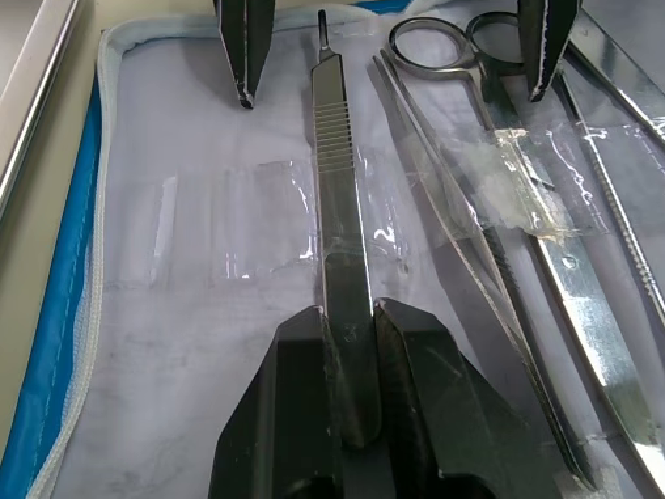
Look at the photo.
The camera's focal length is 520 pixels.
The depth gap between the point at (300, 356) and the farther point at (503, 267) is 3.5 cm.
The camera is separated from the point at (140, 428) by 9.6 cm.
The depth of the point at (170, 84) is 15.1 cm.
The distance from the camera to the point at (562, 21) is 13.0 cm.
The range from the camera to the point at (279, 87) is 15.0 cm.
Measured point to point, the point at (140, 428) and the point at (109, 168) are 7.0 cm apart.
